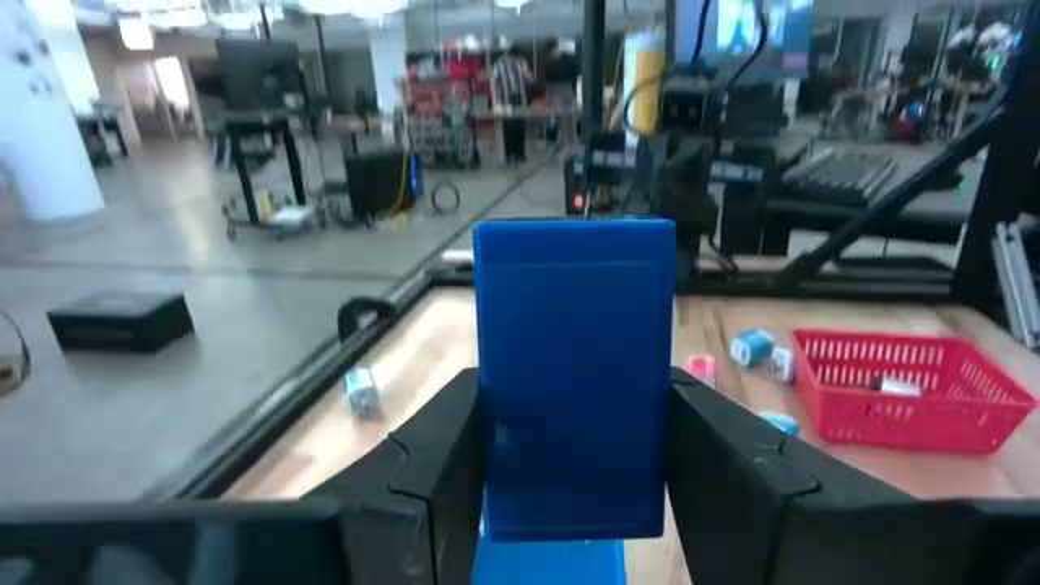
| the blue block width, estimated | 3.3 centimetres |
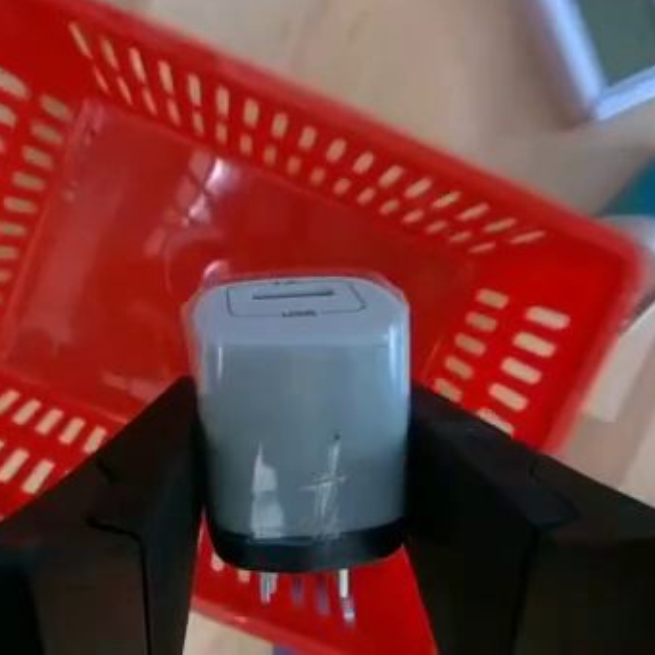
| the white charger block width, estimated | 2.9 centimetres |
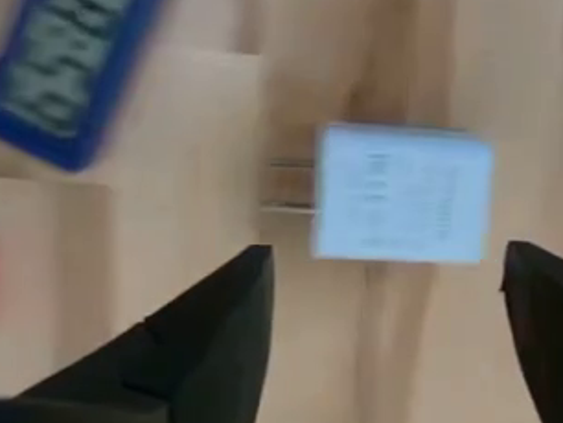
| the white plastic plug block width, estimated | 5.0 centimetres |
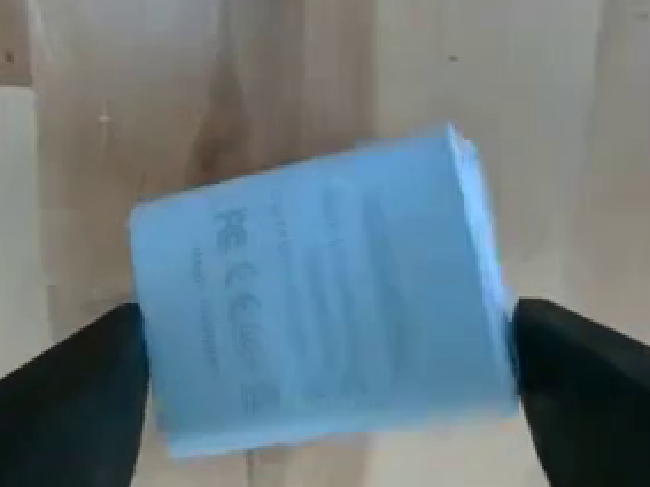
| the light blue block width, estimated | 4.8 centimetres |
